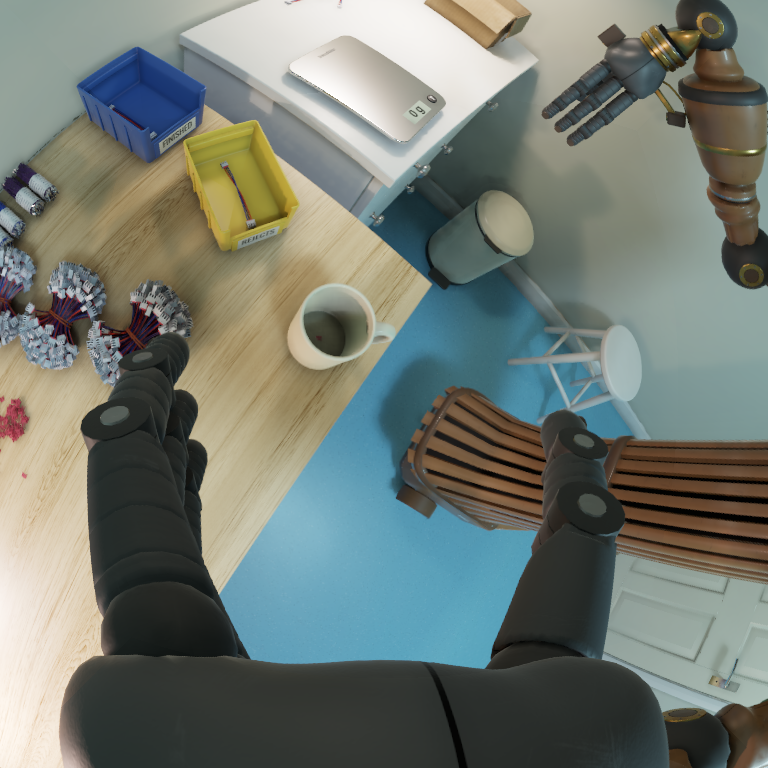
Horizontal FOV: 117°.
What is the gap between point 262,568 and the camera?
107.9cm

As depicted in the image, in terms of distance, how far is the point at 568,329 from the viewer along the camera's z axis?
1.500m

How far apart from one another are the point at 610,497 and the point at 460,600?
156.4 centimetres

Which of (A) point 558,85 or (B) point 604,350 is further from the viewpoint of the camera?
(B) point 604,350

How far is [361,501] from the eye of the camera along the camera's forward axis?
1.234 meters

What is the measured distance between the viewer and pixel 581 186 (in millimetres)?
995

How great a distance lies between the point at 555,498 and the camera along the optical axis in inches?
3.48

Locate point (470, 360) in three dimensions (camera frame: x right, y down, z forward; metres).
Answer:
(0.343, -0.093, 1.456)

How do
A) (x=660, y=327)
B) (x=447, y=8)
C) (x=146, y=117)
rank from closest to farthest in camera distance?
1. (x=146, y=117)
2. (x=447, y=8)
3. (x=660, y=327)

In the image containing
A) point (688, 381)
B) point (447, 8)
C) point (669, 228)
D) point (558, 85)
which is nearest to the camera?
point (447, 8)

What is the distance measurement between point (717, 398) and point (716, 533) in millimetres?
1305

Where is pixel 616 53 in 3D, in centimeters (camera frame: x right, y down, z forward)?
(26.4, -37.6, 24.6)

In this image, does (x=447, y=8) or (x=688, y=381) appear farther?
(x=688, y=381)

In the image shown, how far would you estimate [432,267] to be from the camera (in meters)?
1.374

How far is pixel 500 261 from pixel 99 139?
1.175 m

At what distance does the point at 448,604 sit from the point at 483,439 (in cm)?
81.0

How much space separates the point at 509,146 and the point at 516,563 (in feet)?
5.509

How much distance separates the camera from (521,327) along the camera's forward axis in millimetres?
1586

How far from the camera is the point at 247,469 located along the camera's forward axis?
0.406 metres

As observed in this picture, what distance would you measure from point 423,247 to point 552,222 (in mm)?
515

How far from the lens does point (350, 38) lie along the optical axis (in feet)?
1.421

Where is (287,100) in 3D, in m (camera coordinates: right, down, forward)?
(-0.135, -0.396, 0.407)

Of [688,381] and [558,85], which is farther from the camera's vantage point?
[688,381]
